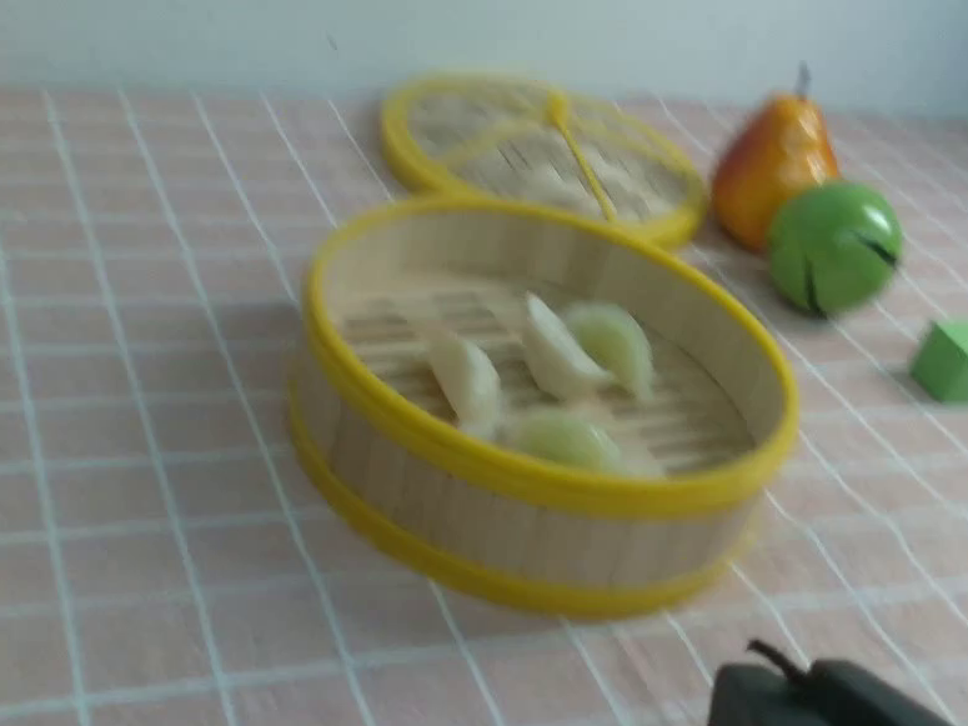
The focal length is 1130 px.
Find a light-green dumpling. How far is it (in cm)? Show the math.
Location: (555, 435)
Edges: (510, 424), (619, 451)
Size in pixels = sqrt((619 - 510)^2 + (451 - 424)^2) = 112 px
Physical size: about 4.6 cm
Depth = focal length * physical size / size in pixels = 1130 * 4.6 / 112 = 46.4 cm
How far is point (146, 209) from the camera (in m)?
0.619
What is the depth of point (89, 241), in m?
0.580
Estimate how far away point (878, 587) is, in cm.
51.2
